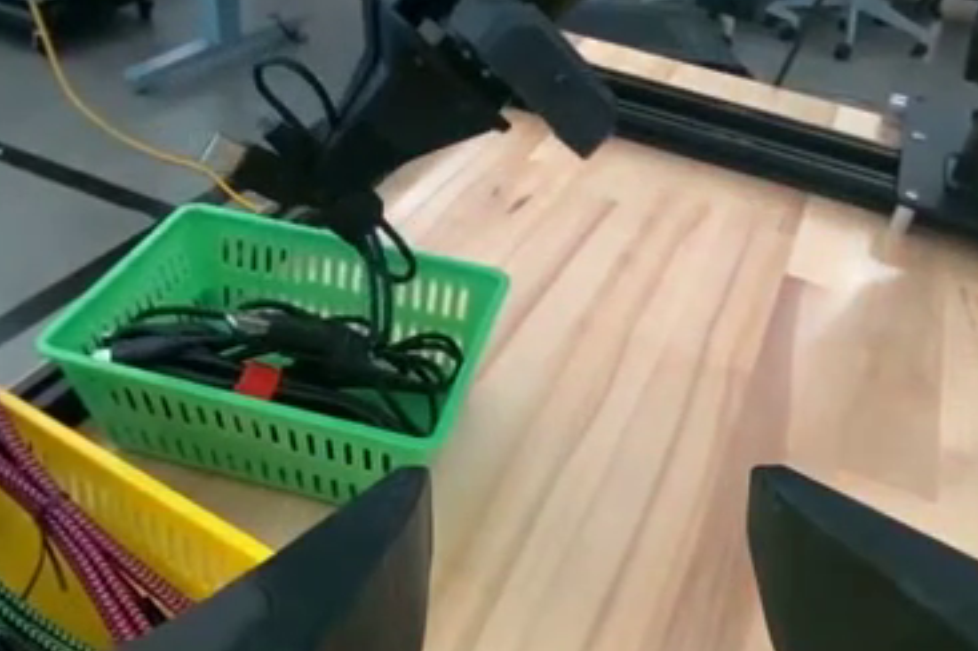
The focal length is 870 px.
the red strap lateral offset from jaws (centimeters; positive means left) ... 10.7
the green basket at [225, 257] lateral offset from the gripper axis (centimeters; use signs: + is left) ... 14.5
